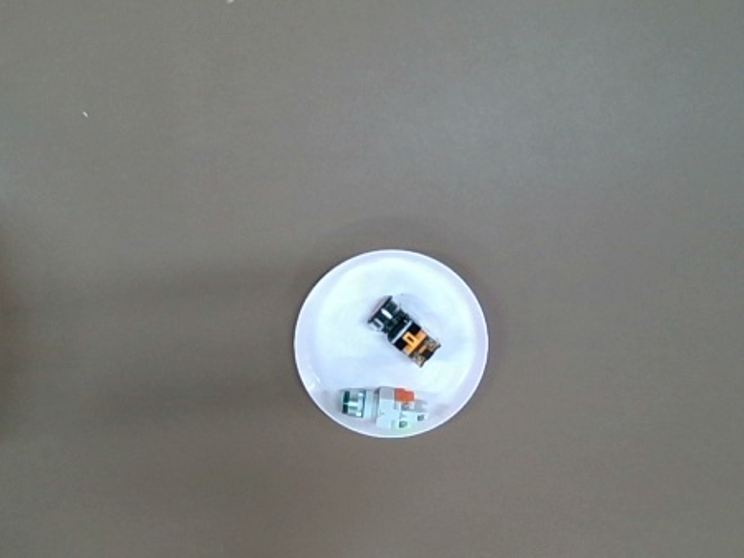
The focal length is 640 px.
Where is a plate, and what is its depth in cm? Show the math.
Location: (342, 354)
Opposite edges: (294, 343), (487, 343)
Size in pixels = 487 - 294 = 193 px
Actual size ~ 18.5 cm
Depth = focal length * actual size / size in pixels = 640 * 18.5 / 193 = 61.3 cm
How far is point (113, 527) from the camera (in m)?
0.69
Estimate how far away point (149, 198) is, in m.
0.60
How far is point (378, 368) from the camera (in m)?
0.63
